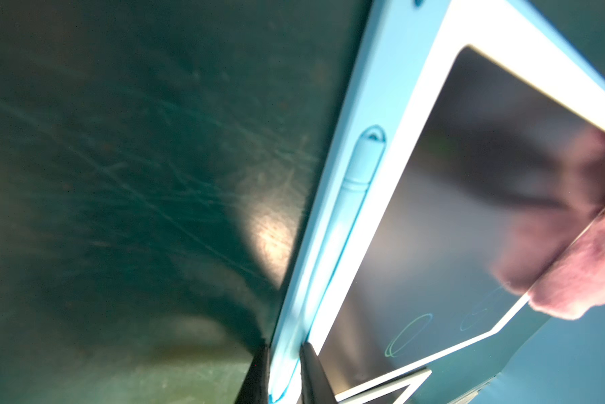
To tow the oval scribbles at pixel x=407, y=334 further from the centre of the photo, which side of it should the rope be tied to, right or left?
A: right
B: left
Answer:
A: right
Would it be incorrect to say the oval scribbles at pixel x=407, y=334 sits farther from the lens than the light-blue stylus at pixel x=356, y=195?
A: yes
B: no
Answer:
B: no
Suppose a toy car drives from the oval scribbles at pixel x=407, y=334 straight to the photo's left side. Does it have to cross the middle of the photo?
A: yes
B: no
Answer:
A: yes
